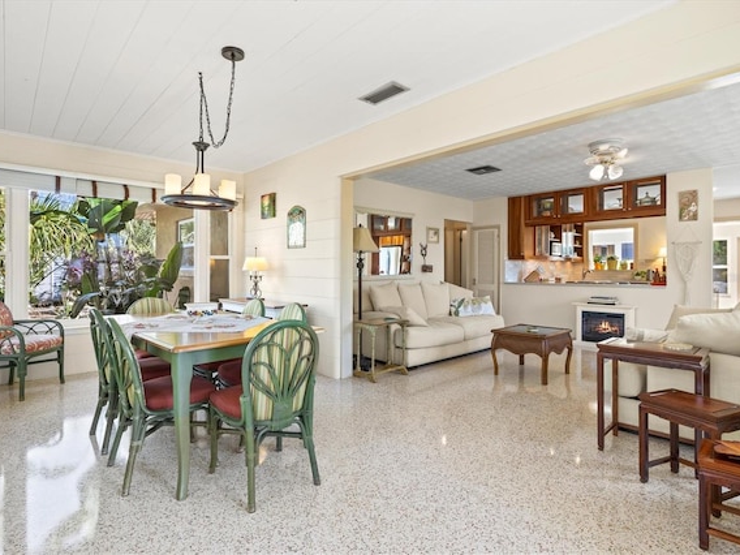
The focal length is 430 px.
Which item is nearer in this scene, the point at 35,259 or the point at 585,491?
the point at 585,491

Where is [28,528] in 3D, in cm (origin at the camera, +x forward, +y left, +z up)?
(197, 162, -118)

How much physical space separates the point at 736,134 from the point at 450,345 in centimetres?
378

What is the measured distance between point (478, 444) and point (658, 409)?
1118mm

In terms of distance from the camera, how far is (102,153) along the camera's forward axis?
194 inches

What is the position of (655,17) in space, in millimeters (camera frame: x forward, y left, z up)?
(2453, -1613, 1468)

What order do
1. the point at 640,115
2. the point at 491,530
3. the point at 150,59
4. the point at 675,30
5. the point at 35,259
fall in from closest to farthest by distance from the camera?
the point at 491,530, the point at 675,30, the point at 150,59, the point at 640,115, the point at 35,259

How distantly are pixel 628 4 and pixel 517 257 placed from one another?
5525mm

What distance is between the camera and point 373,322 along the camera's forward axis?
4.87 m

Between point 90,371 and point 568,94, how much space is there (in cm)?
548

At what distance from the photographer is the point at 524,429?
3326 millimetres

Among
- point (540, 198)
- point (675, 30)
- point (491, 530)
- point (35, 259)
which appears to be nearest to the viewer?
point (491, 530)

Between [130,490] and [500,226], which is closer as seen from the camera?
[130,490]

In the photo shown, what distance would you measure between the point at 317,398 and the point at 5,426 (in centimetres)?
244

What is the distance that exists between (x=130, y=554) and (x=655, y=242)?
8.23 metres

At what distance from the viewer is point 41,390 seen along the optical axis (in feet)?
13.6

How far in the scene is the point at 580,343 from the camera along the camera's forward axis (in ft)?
22.0

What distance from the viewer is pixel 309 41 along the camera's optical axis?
108 inches

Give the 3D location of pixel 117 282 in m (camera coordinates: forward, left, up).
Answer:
(5.44, 3.27, -0.06)

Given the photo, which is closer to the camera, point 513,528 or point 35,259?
point 513,528

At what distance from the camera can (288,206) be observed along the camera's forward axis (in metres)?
5.36

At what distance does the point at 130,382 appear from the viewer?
7.82 feet

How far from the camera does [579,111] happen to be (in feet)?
9.06
